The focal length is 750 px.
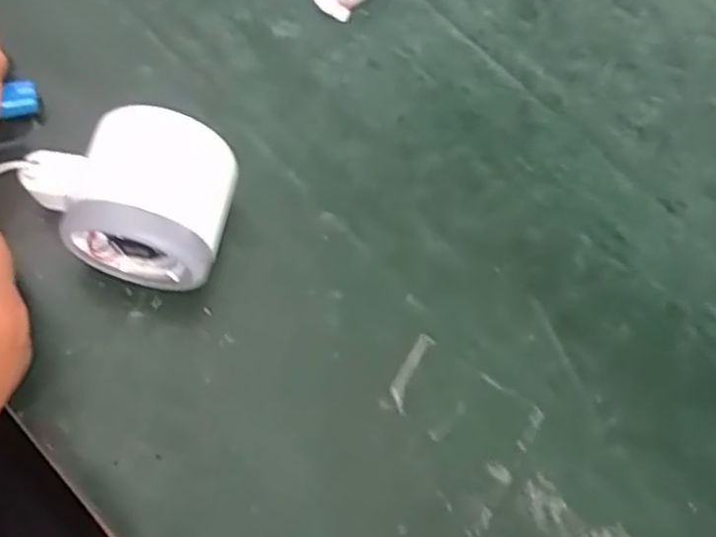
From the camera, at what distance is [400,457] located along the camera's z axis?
309mm

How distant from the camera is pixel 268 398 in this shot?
0.306 metres

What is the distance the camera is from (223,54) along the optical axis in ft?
1.145

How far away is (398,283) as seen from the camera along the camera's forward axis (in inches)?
13.07

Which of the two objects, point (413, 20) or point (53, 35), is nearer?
point (53, 35)

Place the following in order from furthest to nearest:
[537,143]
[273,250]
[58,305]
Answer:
1. [537,143]
2. [273,250]
3. [58,305]

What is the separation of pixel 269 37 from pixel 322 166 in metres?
0.071

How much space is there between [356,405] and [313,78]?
152 mm

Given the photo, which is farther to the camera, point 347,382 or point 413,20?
point 413,20

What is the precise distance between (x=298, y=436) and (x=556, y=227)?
0.147m

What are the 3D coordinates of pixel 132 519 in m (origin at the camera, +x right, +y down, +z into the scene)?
(-0.086, 0.096, 0.277)

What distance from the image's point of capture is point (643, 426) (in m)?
0.335

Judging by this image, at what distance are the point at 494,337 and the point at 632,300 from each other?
0.205 ft

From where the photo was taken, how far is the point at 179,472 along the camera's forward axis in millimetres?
287

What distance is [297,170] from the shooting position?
33.7 centimetres

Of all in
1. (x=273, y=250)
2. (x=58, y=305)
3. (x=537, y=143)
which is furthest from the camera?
(x=537, y=143)

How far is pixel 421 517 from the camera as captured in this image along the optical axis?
0.302 meters

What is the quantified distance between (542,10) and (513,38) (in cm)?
2.3

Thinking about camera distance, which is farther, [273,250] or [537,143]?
[537,143]

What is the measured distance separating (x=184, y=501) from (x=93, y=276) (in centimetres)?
9.9

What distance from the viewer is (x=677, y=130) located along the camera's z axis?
1.254 ft

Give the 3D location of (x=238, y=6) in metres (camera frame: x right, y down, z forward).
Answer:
(-0.059, -0.126, 0.358)

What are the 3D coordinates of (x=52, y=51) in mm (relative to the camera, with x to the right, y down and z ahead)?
(-143, -102, 332)
